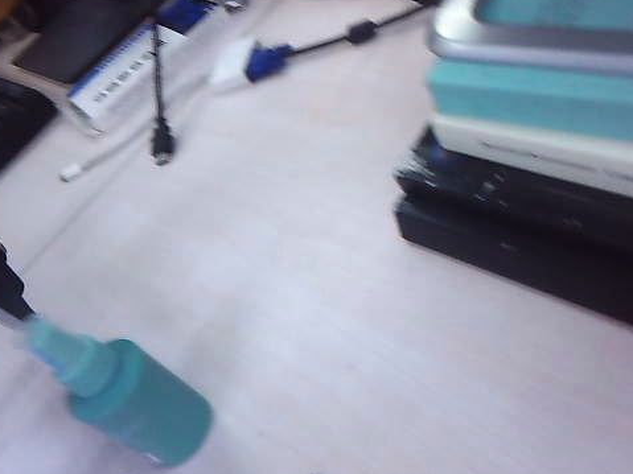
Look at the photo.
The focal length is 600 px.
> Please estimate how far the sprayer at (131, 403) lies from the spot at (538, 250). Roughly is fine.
The distance is about 8 inches.
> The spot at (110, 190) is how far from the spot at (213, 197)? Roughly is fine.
approx 5 inches
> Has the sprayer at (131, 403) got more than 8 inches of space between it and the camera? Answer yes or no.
yes
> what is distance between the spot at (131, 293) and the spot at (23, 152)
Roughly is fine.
About 13 inches, straight-line.
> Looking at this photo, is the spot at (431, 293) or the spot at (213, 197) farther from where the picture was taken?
The spot at (213, 197) sits farther back.
